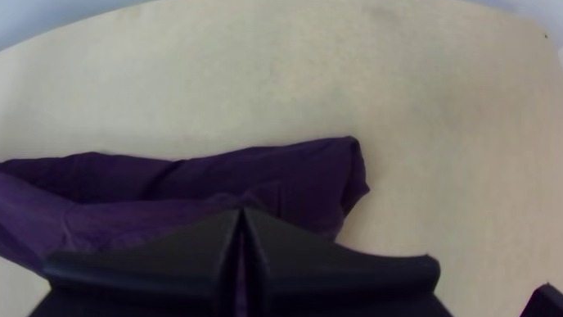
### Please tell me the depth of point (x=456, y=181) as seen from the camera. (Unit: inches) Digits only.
9.0

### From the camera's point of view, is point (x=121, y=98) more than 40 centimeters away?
no

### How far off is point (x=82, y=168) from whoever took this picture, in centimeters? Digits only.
23.7

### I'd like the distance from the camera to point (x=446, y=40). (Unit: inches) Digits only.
9.8

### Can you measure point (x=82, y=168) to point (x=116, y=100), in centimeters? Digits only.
8.5

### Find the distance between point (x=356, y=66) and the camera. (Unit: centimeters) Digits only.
25.2

